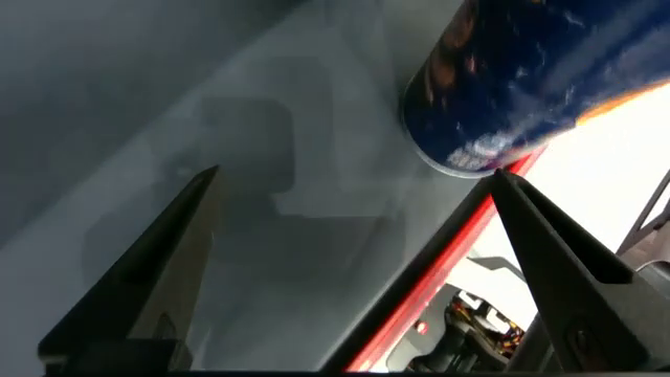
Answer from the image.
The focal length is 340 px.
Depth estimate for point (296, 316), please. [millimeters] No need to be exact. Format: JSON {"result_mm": 152}
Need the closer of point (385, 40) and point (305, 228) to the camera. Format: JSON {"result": "point (305, 228)"}
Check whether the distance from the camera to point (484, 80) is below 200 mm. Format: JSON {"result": true}
